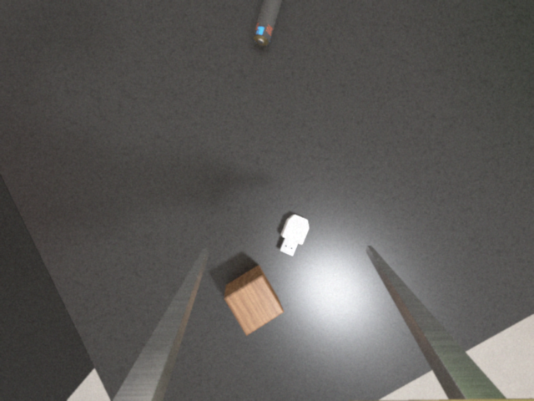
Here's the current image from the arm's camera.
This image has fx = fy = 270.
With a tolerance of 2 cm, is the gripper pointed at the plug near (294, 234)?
no
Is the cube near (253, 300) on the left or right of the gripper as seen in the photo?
left
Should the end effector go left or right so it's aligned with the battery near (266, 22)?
left
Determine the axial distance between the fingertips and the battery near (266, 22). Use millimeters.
140
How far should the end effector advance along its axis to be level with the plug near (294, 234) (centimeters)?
8
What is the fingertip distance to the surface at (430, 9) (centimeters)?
27
